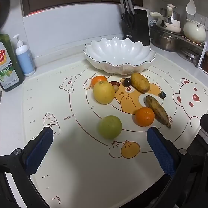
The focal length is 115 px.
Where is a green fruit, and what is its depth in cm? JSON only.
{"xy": [110, 127], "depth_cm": 21.5}
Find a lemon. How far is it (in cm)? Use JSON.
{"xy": [103, 92], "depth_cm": 26.6}
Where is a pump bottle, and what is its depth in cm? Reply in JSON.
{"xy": [24, 56], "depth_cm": 35.4}
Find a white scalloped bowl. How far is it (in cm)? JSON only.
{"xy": [117, 56], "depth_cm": 49.8}
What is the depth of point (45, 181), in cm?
15.8
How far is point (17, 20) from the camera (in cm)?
29.9
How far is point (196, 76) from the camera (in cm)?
41.0
